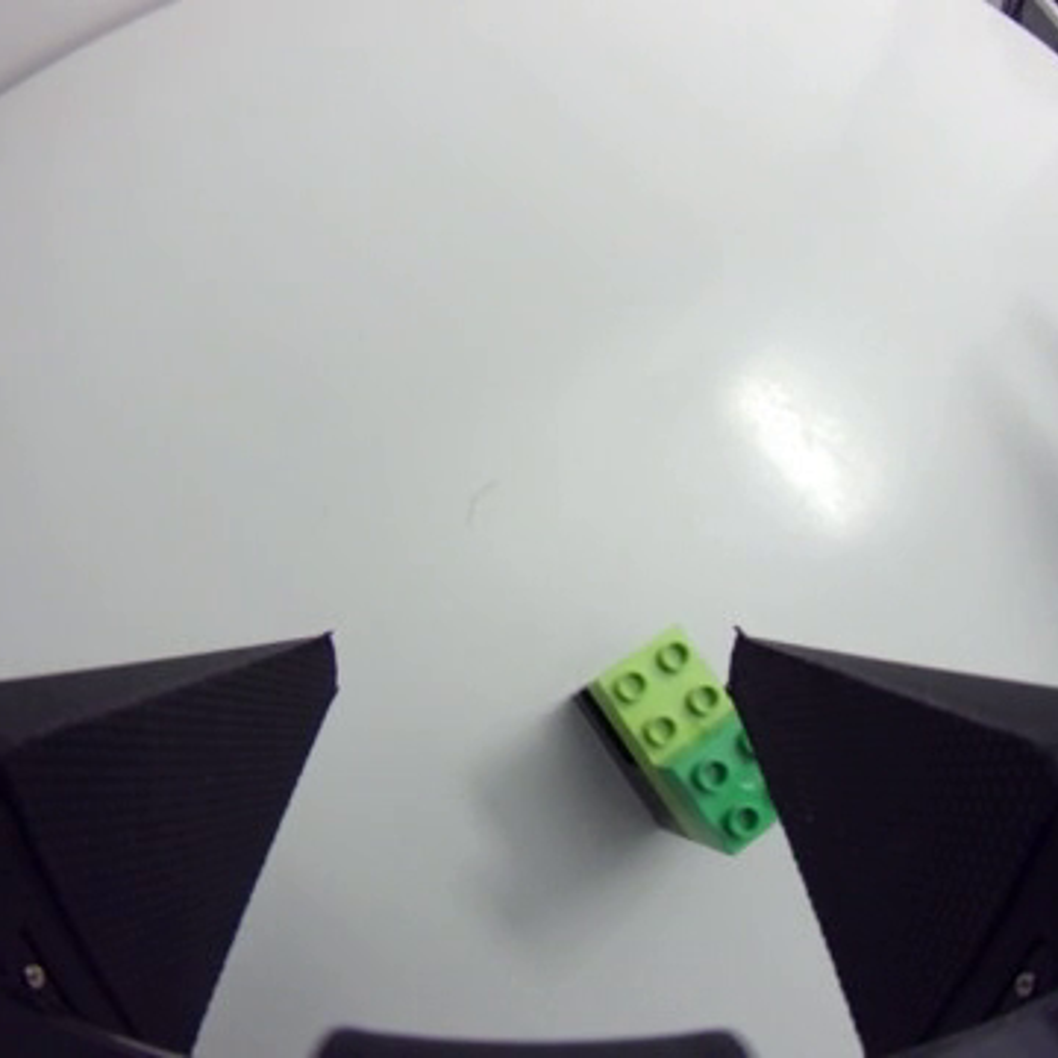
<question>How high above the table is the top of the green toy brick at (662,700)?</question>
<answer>60 mm.</answer>
